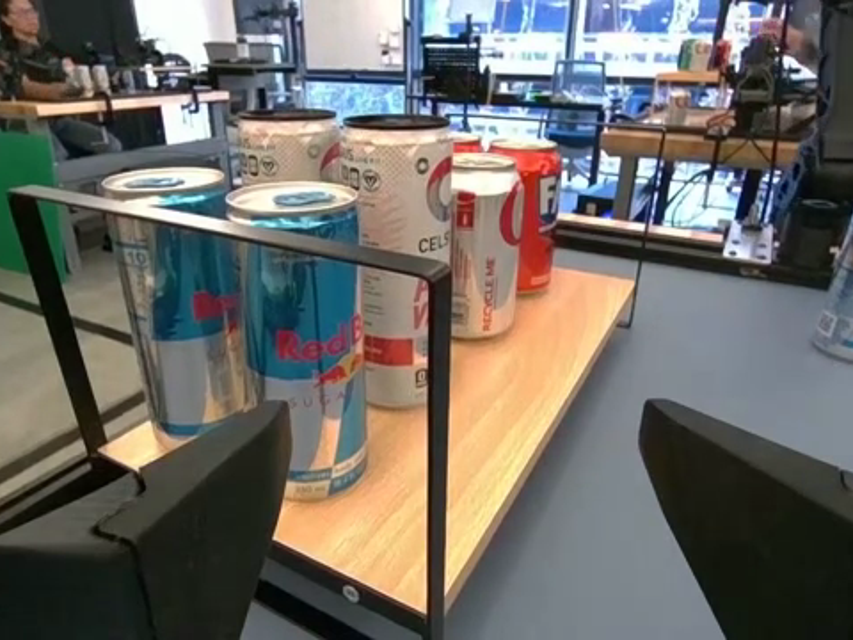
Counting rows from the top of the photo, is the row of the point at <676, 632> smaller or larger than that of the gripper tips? Larger
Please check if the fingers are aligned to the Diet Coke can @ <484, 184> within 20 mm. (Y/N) N
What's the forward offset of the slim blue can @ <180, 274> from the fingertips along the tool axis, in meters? Roughly 0.145 m
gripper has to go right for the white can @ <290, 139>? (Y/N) N
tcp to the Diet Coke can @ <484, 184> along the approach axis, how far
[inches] Roughly 10.9 in
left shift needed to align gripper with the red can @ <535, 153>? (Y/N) N
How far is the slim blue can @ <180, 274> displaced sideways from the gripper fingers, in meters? Left 0.111 m
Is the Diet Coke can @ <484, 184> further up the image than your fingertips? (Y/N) Y
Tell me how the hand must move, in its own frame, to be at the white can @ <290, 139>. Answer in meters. Left 0.074 m, then up 0.045 m, then forward 0.216 m
